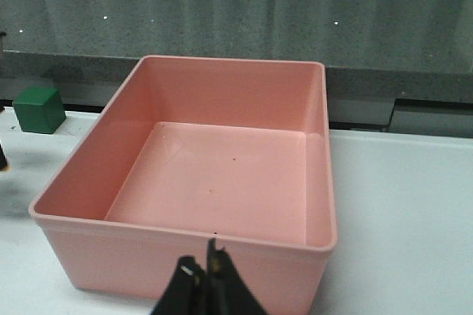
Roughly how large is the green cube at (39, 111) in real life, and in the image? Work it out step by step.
Actual size ≈ 6.6 cm
Edge pixels: (39, 87), (39, 132)
Size in pixels = 132 - 87 = 45 px
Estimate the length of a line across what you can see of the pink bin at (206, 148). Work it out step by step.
Actual size ≈ 23.9 cm
Edge pixels: (51, 180), (332, 191)
Size in pixels = √((332 - 51)² + (191 - 180)²) = 281 px
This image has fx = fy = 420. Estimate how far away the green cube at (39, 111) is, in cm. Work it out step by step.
Distance = focal length · actual size / size in pixels = 420 · 6.6 / 45 = 61.6 cm
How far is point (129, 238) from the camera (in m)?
0.328
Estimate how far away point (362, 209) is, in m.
0.470
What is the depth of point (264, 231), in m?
0.445
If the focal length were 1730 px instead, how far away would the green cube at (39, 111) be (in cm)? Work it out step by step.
Distance = focal length · actual size / size in pixels = 1730 · 6.6 / 45 = 253.7 cm
